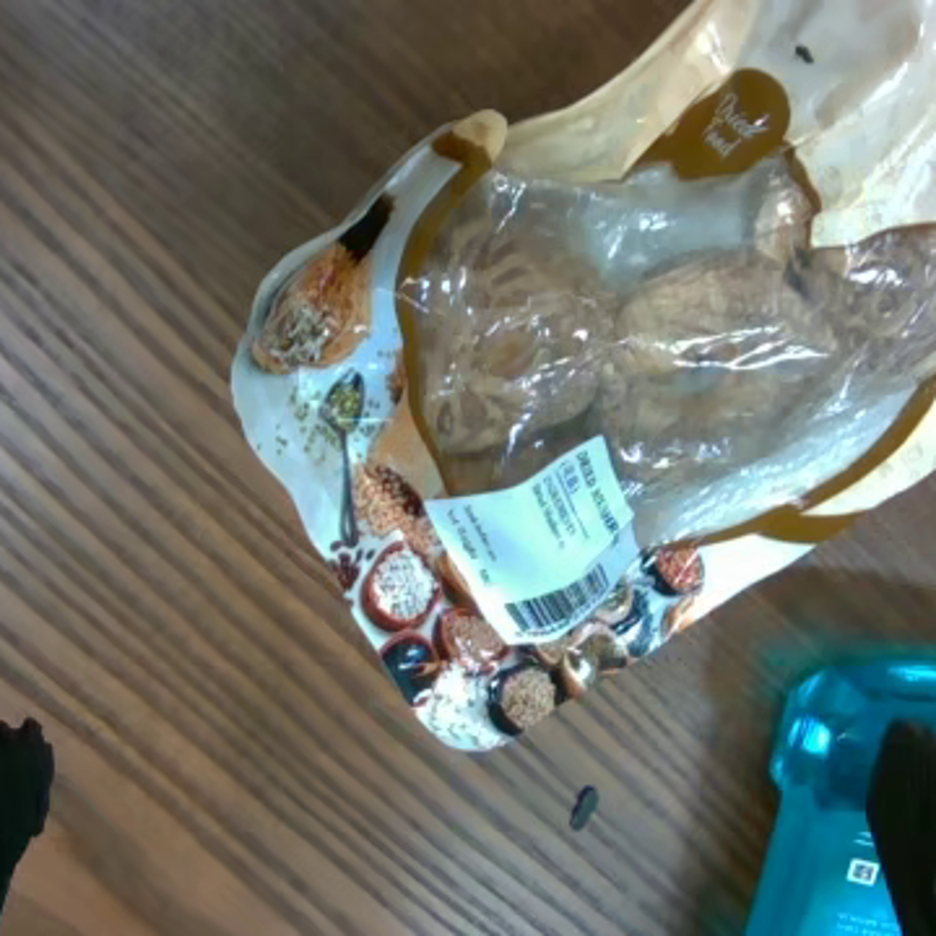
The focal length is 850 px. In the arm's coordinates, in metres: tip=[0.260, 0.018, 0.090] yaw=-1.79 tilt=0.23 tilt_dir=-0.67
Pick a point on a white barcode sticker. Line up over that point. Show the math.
White barcode sticker: pixel (539, 536)
Where the gripper would land: (409, 533)
Offset right in the picture ≈ 0.026 m
Offset up in the picture ≈ 0.002 m
Picture right, in the arm's axes = (cos(yaw), sin(yaw)) = (cos(-1.79), sin(-1.79)) = (-0.217, -0.976)
Picture up, in the arm's axes = (-sin(yaw), cos(yaw)) = (0.976, -0.217)
Move = offset right · picture right + offset up · picture up = 0.026 · (-0.217, -0.976) + 0.002 · (0.976, -0.217) = (-0.004, -0.026) m
Goal = tip + move = (0.260, 0.018) + (-0.004, -0.026) = (0.256, -0.008) m
Distance to move = √((-0.004)² + (-0.026)²) = 0.026 m
Lined up before the move (within 0.02 m)? 0.026 ≥ 0.02, so no
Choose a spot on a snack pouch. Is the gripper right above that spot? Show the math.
Snack pouch: pixel (690, 300)
Where the gripper would land: (409, 533)
Offset right in the picture ≈ 0.051 m
Offset up in the picture ≈ 0.049 m
Picture right, in the arm's axes = (cos(yaw), sin(yaw)) = (cos(-1.79), sin(-1.79)) = (-0.217, -0.976)
Picture up, in the arm's axes = (-sin(yaw), cos(yaw)) = (0.976, -0.217)
Move = offset right · picture right + offset up · picture up = 0.051 · (-0.217, -0.976) + 0.049 · (0.976, -0.217) = (0.037, -0.060) m
Goal = tip + move = (0.260, 0.018) + (0.037, -0.060) = (0.297, -0.042) m
Distance to move = √(0.037² + (-0.060)²) = 0.070 m
Lined up (within 0.02 m)? 0.070 ≥ 0.02, so no
